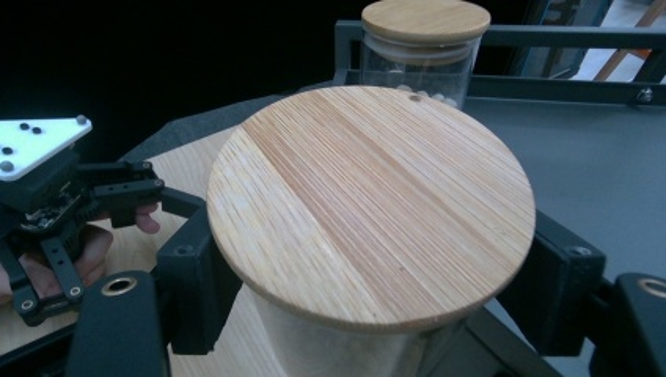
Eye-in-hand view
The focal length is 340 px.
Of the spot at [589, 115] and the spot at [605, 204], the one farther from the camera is the spot at [589, 115].
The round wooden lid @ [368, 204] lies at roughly 65 mm from the camera.
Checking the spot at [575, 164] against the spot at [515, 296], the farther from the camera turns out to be the spot at [575, 164].
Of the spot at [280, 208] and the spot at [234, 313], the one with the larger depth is the spot at [234, 313].
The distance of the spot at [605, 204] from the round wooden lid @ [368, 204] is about 194 mm.
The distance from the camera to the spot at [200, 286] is 68 mm.
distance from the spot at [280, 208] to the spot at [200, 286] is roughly 24 mm
